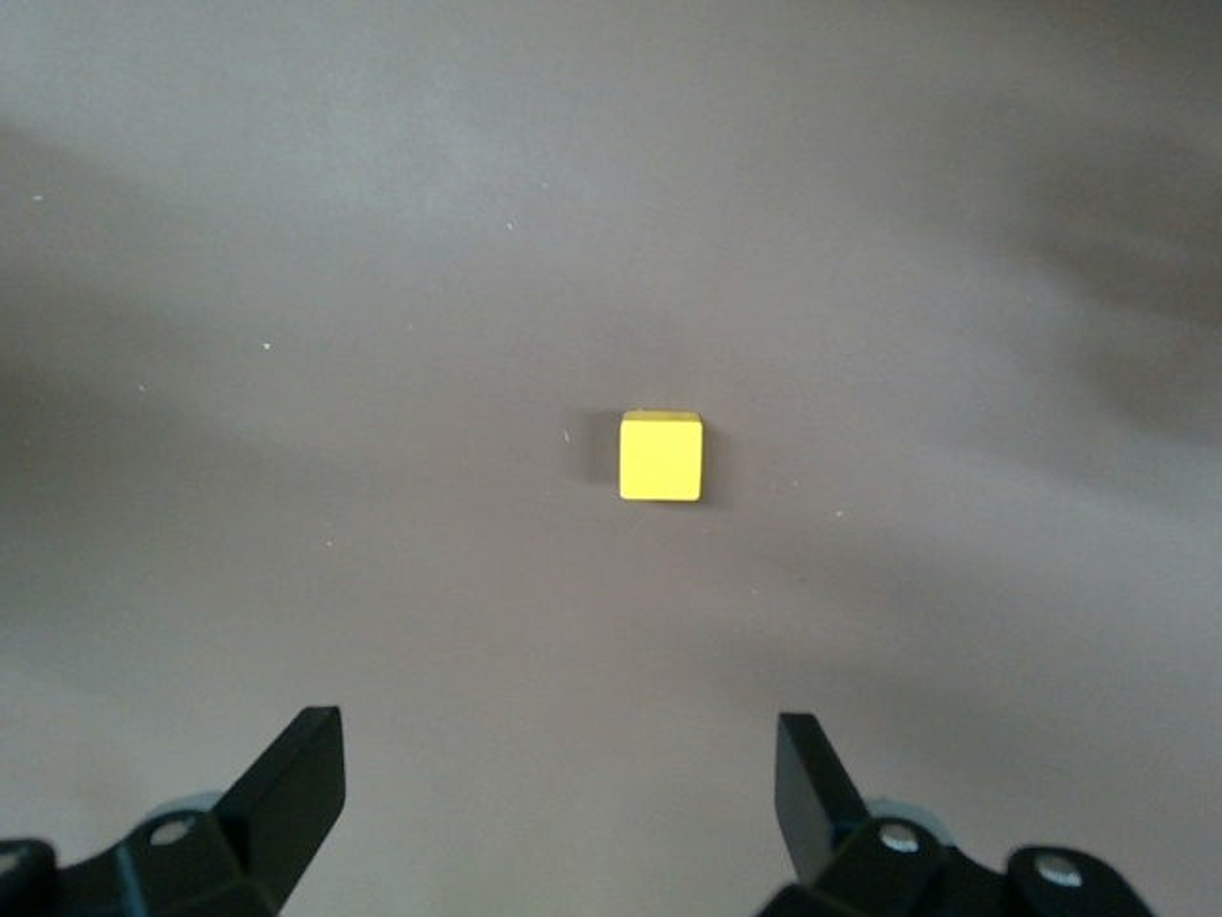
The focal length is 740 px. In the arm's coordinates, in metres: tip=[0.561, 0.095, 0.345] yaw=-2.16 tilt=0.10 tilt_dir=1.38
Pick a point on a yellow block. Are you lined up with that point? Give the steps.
Yellow block: at (659, 440)
Spot straight below the gripper: (640, 481)
Offset right in the image ≈ 0.012 m
Offset up in the image ≈ 0.025 m
Image right, in the arm's axes = (cos(yaw), sin(yaw)) = (cos(-2.16), sin(-2.16)) = (-0.556, -0.831)
Image up, in the arm's axes = (-sin(yaw), cos(yaw)) = (0.831, -0.556)
Move = offset right * image right + offset up * image up = 0.012 * (-0.556, -0.831) + 0.025 * (0.831, -0.556) = (0.014, -0.024) m
New position = tip + move = (0.561, 0.095) + (0.014, -0.024) = (0.575, 0.071) m
Distance to move = sqrt(0.014^2 + (-0.024)^2) = 0.028 m
Lined up (within 0.02 m)? 0.028 >= 0.02, so no
